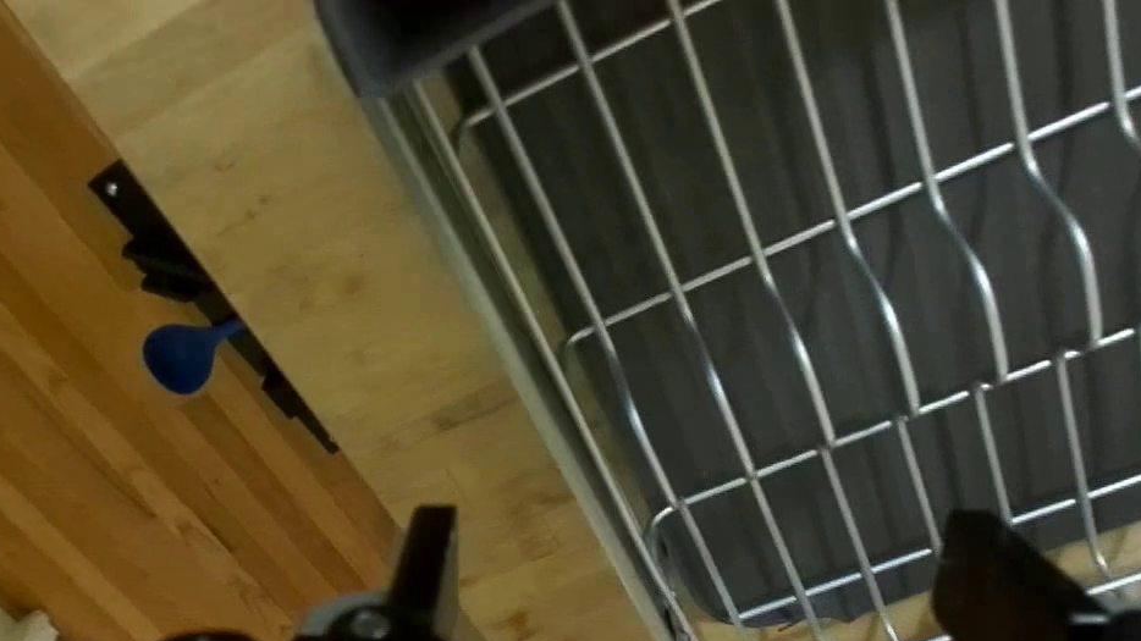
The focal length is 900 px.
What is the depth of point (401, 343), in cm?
38.3
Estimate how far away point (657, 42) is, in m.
0.29
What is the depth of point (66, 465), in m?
1.48
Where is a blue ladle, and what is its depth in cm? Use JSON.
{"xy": [178, 346], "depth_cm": 103.4}
